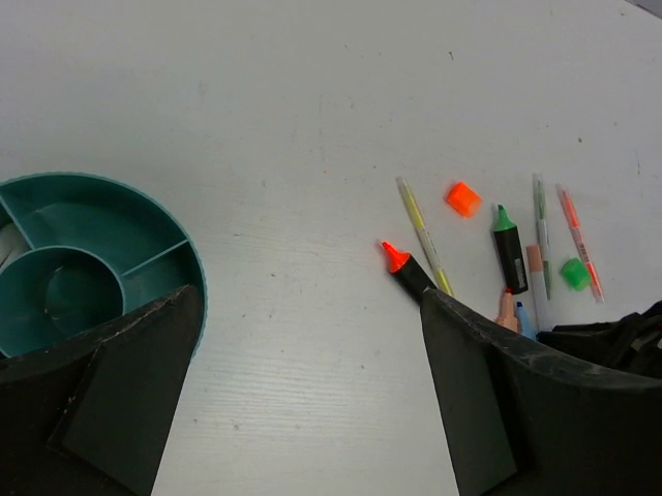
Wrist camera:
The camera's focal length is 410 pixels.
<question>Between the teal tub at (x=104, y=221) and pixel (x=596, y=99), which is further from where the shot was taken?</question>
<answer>pixel (x=596, y=99)</answer>
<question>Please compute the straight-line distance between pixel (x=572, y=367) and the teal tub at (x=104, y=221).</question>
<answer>around 29.8 centimetres</answer>
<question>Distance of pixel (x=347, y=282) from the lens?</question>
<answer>around 38.4 centimetres</answer>
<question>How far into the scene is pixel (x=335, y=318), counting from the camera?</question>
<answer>around 37.8 centimetres</answer>
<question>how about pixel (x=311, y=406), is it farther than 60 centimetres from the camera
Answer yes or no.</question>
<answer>no</answer>
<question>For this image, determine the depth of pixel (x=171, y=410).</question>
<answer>around 12.6 centimetres</answer>
